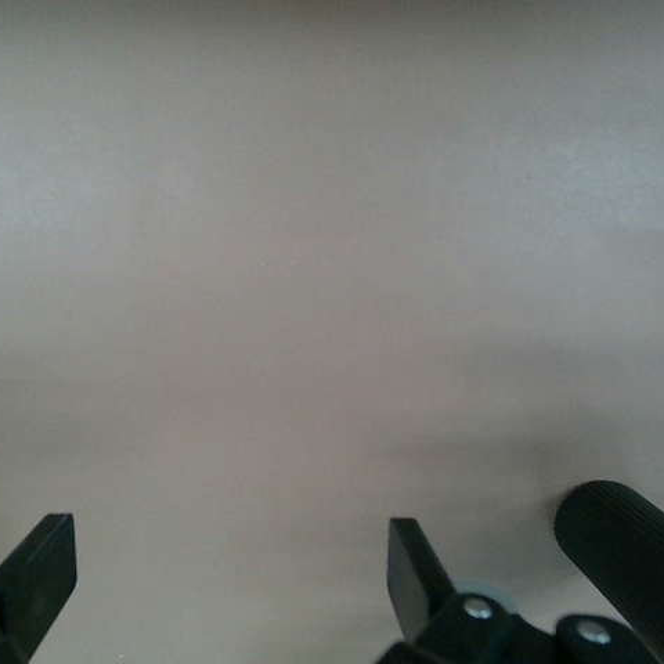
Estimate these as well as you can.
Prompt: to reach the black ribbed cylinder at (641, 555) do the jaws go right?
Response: yep

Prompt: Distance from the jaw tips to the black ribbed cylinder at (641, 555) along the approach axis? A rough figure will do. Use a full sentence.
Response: The remaining forward travel before the fingers are even with the black ribbed cylinder at (641, 555) is 25 cm.

